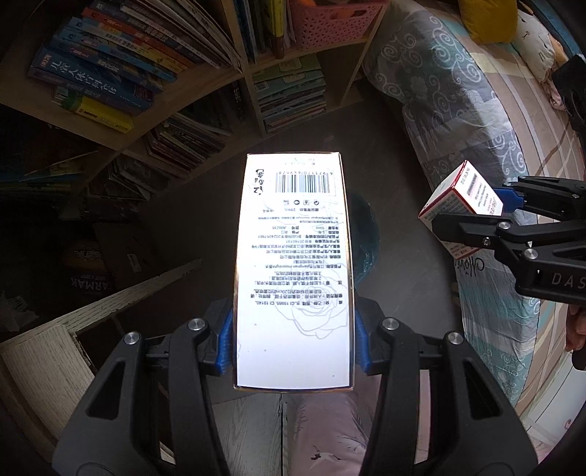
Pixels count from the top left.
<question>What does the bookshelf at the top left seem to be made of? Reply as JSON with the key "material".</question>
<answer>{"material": "wood"}</answer>
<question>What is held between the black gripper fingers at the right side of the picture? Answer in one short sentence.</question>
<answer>It is a small red and white box.</answer>
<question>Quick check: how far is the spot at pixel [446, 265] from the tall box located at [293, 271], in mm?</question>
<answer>~893 mm</answer>
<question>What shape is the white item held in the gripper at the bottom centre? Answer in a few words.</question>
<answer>A tall rectangular box</answer>
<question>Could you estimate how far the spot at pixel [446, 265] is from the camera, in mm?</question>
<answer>~733 mm</answer>
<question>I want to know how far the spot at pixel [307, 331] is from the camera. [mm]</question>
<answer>~77 mm</answer>
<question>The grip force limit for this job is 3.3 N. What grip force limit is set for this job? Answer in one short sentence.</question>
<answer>The grip force limit is 3.3 N.</answer>
